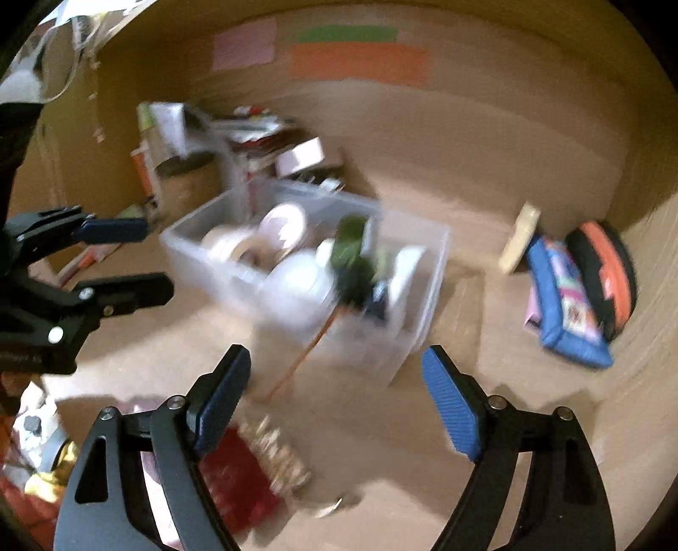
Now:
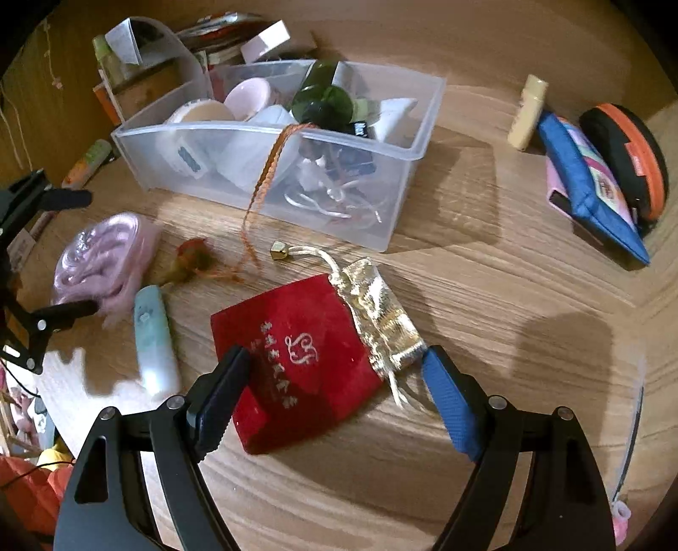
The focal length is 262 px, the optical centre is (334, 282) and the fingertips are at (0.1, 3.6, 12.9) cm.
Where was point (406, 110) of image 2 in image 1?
[418, 263]
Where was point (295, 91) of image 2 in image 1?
[324, 233]
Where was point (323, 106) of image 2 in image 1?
[353, 271]
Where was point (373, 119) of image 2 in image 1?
[389, 276]
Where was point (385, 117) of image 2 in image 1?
[400, 275]
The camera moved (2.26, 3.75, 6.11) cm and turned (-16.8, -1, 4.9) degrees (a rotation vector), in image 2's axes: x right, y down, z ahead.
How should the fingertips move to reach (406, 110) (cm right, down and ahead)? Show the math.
Match in image 1: (418, 263)
Lens distortion: too large to triangulate
Estimated depth ~ 15.5 cm
Right of the camera ~ 5.2 cm
Down from the camera ~ -12.4 cm
From the fingertips = (right, down, depth) - fingertips = (5.2, -12.4, 15.5) - (0.1, 3.6, 12.9) = (5.1, -16.0, 2.6) cm
Between the fingers? no
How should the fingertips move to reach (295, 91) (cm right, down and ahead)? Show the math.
Match in image 1: (324, 233)
Lens distortion: too large to triangulate
Estimated depth ~ 22.7 cm
Right of the camera ~ -4.3 cm
Down from the camera ~ -20.7 cm
From the fingertips = (right, down, depth) - fingertips = (-4.3, -20.7, 22.7) - (0.1, 3.6, 12.9) = (-4.4, -24.3, 9.8) cm
Between the fingers? no
